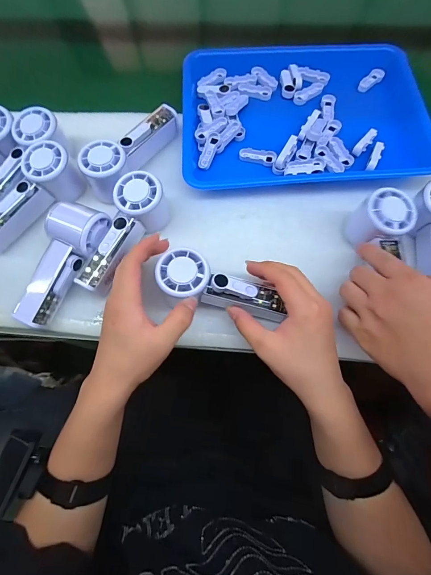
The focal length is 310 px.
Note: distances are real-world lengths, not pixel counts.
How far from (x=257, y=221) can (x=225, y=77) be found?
0.254 metres

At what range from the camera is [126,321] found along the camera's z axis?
0.984 ft

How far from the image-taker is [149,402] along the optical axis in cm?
45.9

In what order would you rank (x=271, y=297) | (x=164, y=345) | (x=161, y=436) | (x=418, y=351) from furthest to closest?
(x=161, y=436) > (x=271, y=297) > (x=164, y=345) > (x=418, y=351)

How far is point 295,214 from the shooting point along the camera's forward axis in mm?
406

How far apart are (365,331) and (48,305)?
0.351 metres

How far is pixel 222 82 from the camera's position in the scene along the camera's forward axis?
19.03 inches

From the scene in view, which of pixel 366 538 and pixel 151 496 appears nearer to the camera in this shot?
pixel 366 538

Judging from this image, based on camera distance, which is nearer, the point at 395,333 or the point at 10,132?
the point at 395,333

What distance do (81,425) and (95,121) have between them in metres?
0.442

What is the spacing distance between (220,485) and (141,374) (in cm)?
23.3

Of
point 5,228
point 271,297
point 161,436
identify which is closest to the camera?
point 271,297

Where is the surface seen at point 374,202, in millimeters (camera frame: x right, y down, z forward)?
(178, -96, 349)

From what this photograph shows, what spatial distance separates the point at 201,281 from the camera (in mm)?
331

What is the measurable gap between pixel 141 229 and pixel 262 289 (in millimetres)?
168

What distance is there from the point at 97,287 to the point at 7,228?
5.88 inches

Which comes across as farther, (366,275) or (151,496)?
(151,496)

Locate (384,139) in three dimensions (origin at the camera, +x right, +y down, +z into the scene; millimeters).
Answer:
(237, -209, 437)

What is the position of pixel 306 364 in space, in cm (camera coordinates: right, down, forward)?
(8.7, 7.4, 29.7)

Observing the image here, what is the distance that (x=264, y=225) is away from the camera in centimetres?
41.1

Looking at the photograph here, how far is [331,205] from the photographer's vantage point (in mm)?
403

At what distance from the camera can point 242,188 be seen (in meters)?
0.422

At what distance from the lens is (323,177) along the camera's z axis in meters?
0.402
